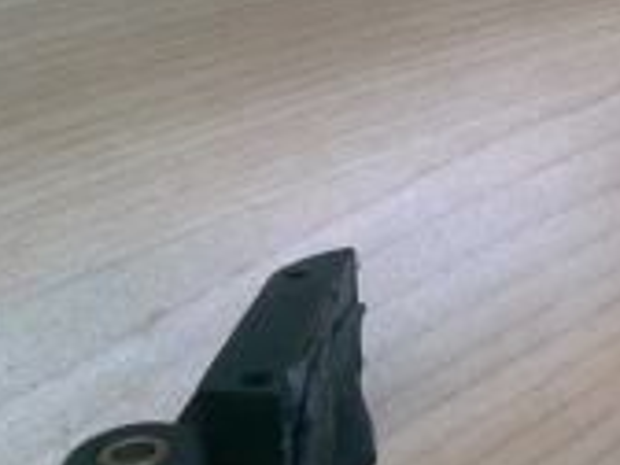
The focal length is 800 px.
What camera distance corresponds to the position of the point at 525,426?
130mm

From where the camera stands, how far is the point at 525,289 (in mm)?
140

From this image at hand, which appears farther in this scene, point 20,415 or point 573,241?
point 573,241

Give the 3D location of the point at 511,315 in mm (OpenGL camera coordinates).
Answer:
(35, -15, -138)

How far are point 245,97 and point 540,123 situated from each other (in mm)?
56

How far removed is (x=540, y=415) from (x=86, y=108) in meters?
0.090

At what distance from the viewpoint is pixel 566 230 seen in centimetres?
14.6

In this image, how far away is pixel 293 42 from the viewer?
5.97 inches

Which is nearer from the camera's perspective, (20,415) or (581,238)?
(20,415)

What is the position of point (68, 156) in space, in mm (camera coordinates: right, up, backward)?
(-37, 11, -136)

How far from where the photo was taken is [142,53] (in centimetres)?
14.5

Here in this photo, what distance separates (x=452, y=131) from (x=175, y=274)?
0.188 feet

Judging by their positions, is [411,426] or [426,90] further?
[426,90]

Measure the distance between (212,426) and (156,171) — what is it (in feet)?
0.232

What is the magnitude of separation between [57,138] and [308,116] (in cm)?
4.0

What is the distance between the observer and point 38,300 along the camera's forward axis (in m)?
0.126

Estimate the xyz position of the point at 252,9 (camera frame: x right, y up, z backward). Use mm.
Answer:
(-9, 40, -153)

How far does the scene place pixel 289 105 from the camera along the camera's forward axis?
0.480 ft

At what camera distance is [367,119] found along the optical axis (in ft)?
0.486

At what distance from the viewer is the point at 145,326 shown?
0.127 m

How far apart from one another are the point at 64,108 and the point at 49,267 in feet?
0.088
